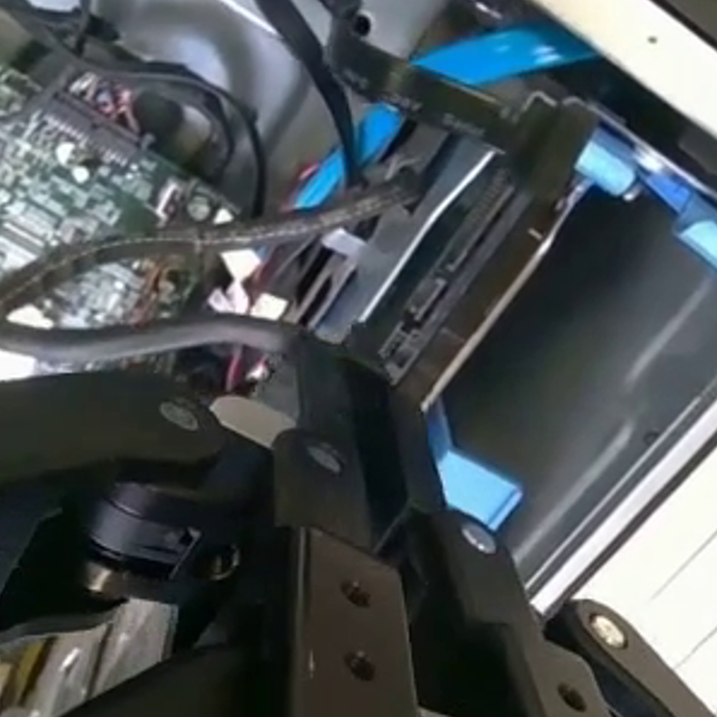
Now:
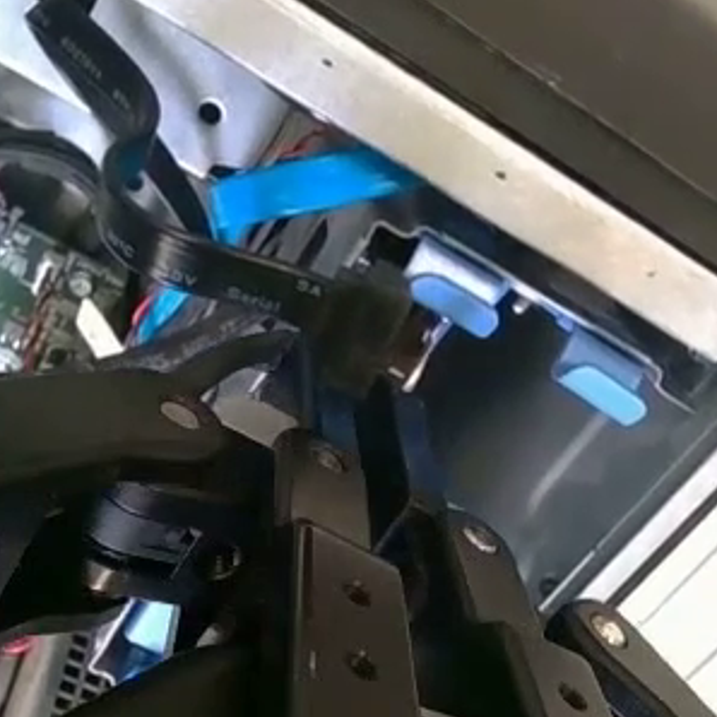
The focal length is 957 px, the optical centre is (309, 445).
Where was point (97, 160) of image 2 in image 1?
[221, 94]
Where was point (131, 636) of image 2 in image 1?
hidden
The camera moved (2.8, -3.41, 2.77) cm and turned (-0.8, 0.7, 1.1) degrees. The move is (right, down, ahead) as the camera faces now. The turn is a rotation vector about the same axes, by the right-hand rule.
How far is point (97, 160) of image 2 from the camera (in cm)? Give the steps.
Match in image 1: (221, 94)
Lens distortion: small
Without the rotation = (221, 94) rotated by (0.8, -0.7, -1.1) degrees = (202, 80)
Disparity in x = 202 - 97 = 105 px
Pixels from centre = 202 - 309 = -107 px
Depth = (focal length * move right - pixels from centre * move ahead) / disparity = (957 * 2.8 - (-107) * 2.77) / 105 = (2679.6 - (-296.39)) / 105 = 2975.99 / 105 = 28.3 cm
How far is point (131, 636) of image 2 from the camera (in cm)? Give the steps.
Match in image 1: hidden, so can't triangulate
Depth ≈ 18.9 cm
